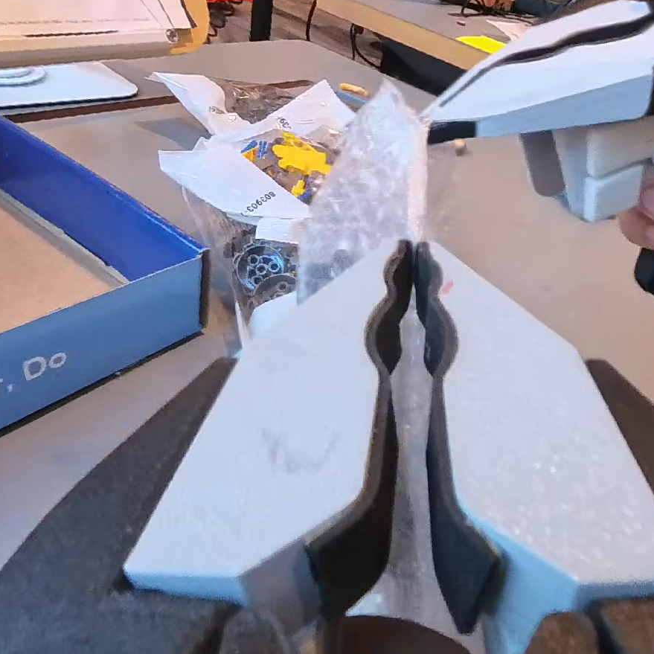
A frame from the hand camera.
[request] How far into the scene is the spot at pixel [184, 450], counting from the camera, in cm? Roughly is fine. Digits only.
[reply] 8
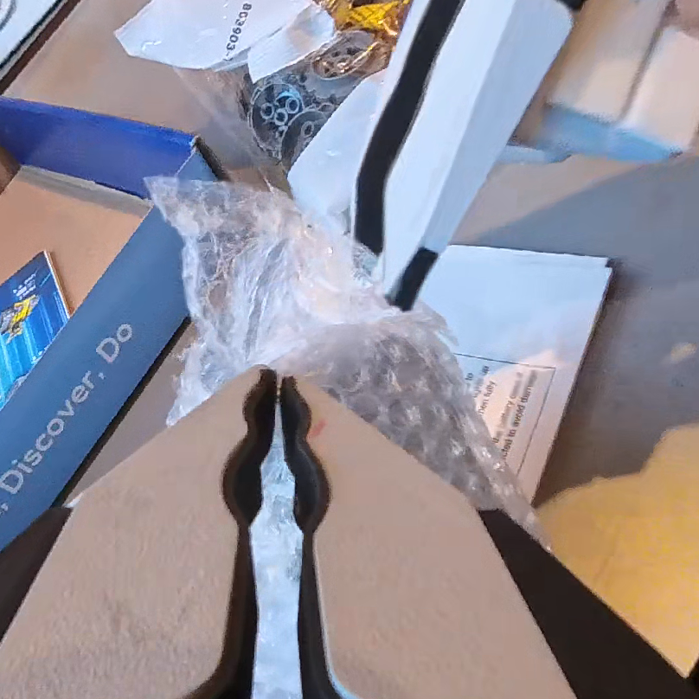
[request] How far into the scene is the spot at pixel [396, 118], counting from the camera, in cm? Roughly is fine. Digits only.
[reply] 20
